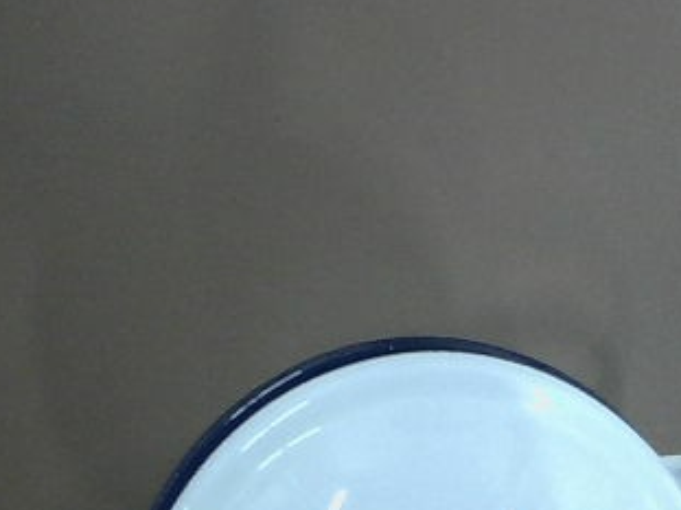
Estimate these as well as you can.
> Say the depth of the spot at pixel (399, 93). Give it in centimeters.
The spot at pixel (399, 93) sits about 29.6 cm away.
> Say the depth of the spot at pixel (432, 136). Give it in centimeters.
The spot at pixel (432, 136) sits about 29.5 cm away.
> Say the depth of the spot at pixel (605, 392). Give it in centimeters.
The spot at pixel (605, 392) sits about 29.3 cm away.
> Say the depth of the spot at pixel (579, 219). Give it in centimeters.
The spot at pixel (579, 219) sits about 29.4 cm away.
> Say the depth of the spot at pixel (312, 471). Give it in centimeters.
The spot at pixel (312, 471) sits about 18.7 cm away.
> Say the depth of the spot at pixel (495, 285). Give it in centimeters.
The spot at pixel (495, 285) sits about 29.4 cm away.
